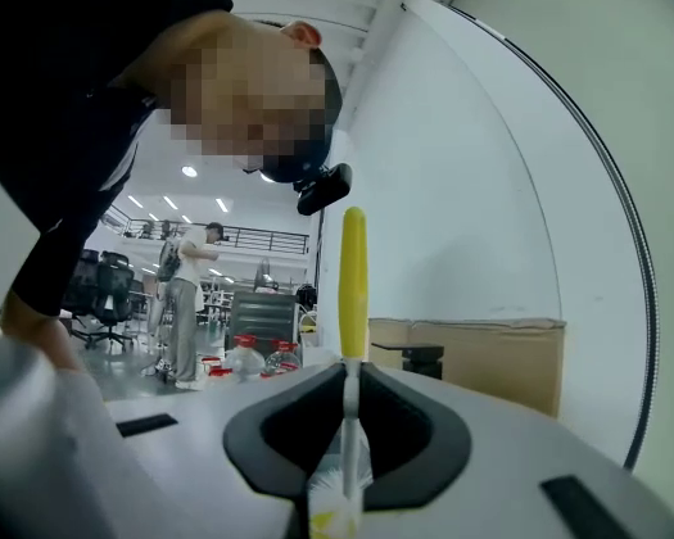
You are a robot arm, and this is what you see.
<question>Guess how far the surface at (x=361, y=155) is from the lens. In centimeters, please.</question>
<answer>Approximately 114.1 centimeters</answer>
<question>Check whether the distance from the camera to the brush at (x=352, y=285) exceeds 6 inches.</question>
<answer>Nope</answer>
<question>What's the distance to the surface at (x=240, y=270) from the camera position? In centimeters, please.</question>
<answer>Approximately 620.6 centimeters</answer>
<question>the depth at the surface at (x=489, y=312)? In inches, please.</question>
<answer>Approximately 9.9 inches</answer>
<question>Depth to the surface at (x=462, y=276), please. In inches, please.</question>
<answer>Approximately 12.7 inches</answer>
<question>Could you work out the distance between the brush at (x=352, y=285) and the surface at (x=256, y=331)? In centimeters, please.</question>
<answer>Approximately 141.0 centimeters</answer>
